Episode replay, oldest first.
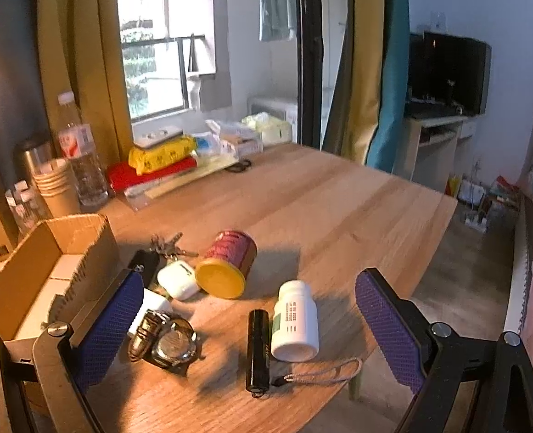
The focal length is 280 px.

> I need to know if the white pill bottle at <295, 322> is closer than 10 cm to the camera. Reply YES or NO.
NO
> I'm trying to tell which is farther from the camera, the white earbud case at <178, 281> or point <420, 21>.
Of the white earbud case at <178, 281> and point <420, 21>, the more remote from the camera is point <420, 21>.
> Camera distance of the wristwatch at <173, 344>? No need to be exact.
The wristwatch at <173, 344> lies at roughly 25 cm from the camera.
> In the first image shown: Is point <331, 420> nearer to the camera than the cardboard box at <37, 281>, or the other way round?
Measured from the camera, the closer of the cardboard box at <37, 281> and point <331, 420> is the cardboard box at <37, 281>.
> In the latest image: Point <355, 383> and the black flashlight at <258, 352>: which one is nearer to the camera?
In the comparison between point <355, 383> and the black flashlight at <258, 352>, the closer to the camera is the black flashlight at <258, 352>.
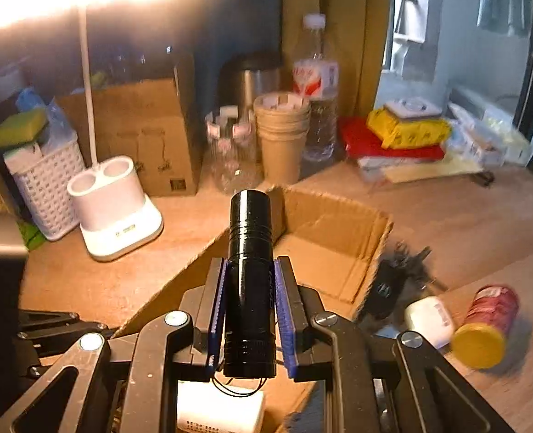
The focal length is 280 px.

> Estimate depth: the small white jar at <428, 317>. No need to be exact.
The depth of the small white jar at <428, 317> is 22 cm.
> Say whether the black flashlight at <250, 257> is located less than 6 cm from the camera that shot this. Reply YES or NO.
NO
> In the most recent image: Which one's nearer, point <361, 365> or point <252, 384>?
Of the two, point <361, 365> and point <252, 384>, the one nearest the camera is point <361, 365>.
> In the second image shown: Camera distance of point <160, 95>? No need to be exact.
Point <160, 95> lies at roughly 27 cm from the camera.
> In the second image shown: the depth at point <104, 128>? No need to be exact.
The camera is separated from point <104, 128> by 30 cm.
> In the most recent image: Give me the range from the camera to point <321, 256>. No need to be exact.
The distance from the camera to point <321, 256> is 29 cm.
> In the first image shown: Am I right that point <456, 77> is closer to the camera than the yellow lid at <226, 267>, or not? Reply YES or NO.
NO
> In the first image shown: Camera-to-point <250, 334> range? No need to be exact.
The estimated depth of point <250, 334> from the camera is 26 cm.
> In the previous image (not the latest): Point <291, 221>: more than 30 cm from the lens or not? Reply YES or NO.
YES
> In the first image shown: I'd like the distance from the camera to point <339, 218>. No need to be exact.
From the lens, point <339, 218> is about 43 cm away.
